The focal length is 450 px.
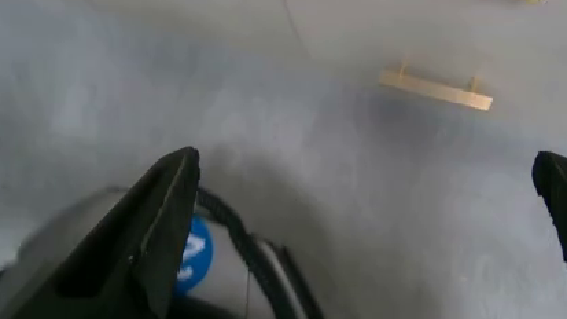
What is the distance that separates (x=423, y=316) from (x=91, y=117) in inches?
27.10

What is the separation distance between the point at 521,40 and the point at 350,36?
0.180m

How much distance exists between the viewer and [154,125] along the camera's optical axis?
842 millimetres

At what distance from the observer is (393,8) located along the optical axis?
0.419m

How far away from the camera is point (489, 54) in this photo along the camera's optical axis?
0.425m

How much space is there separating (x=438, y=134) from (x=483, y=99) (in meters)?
0.189

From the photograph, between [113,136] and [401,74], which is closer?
[401,74]

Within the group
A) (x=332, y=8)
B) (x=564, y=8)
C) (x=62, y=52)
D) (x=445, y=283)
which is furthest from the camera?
(x=62, y=52)

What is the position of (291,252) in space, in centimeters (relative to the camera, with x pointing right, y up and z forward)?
(1.5, -15.0, 72.4)

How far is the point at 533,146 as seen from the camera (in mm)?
657

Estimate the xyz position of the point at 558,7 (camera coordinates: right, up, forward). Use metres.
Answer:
(0.217, 0.121, 0.334)

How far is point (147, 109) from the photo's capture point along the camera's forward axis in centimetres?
85.5

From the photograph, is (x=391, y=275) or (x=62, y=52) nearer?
(x=391, y=275)

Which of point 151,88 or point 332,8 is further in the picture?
point 151,88

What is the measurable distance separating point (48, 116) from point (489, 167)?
31.81 inches

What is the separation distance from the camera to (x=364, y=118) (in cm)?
73.8

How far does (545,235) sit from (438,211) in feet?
0.525

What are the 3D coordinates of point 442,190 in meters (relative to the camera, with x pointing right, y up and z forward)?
(0.248, -0.048, 0.674)

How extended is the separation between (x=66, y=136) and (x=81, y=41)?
192 mm

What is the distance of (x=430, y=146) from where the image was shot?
0.697 metres

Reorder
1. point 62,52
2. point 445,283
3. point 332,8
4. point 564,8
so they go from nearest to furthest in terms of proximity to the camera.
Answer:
point 564,8, point 332,8, point 445,283, point 62,52

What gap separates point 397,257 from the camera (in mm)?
672

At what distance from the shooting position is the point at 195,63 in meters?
0.850
